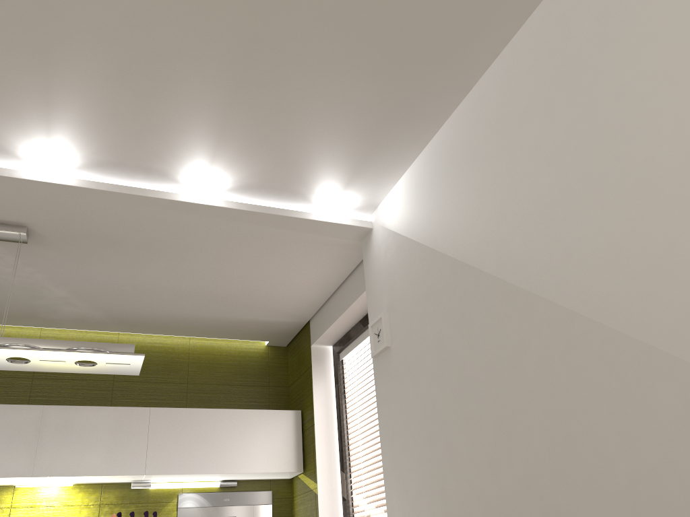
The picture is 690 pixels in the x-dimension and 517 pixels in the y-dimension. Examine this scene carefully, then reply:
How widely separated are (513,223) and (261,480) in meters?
3.10

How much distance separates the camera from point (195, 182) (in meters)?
2.93

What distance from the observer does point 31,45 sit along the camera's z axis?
2.12 meters

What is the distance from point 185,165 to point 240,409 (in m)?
2.06

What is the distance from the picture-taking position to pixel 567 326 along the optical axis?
1812 millimetres

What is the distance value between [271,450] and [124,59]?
113 inches

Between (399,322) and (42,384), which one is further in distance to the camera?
(42,384)

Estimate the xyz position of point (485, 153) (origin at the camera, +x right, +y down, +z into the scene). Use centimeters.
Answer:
(55, -41, 233)

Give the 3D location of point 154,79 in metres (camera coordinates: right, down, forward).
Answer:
(-0.73, -0.69, 2.31)

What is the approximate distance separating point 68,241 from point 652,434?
285 cm

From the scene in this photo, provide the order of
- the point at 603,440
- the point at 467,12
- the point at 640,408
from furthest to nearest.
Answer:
the point at 467,12 → the point at 603,440 → the point at 640,408

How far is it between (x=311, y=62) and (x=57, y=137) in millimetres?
1166

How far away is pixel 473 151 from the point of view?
2415 millimetres

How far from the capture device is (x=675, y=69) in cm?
155

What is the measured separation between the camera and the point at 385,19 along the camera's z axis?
2.13 m

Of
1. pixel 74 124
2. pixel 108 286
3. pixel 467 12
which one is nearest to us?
pixel 467 12

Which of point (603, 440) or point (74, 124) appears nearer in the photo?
point (603, 440)

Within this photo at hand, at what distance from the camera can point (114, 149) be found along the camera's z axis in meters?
2.67

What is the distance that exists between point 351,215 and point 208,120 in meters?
1.05

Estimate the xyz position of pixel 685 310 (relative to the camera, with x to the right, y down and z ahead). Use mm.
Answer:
(826, 127, 1448)

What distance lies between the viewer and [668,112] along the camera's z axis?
1559mm

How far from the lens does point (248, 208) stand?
9.97ft
